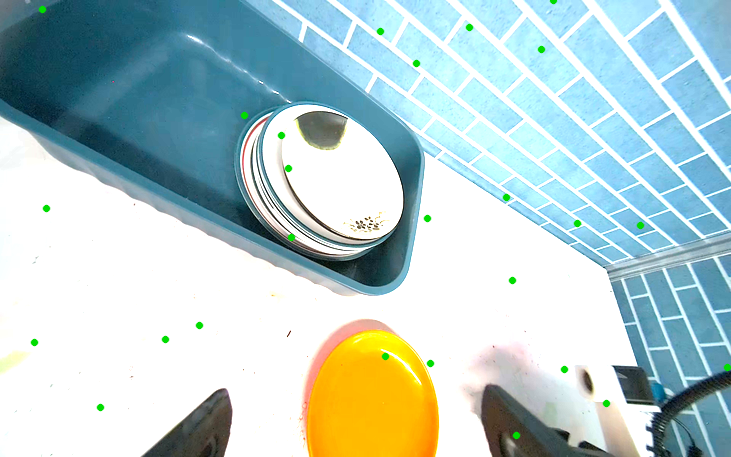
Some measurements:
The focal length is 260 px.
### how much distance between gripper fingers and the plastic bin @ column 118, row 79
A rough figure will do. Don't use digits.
thirty-six centimetres

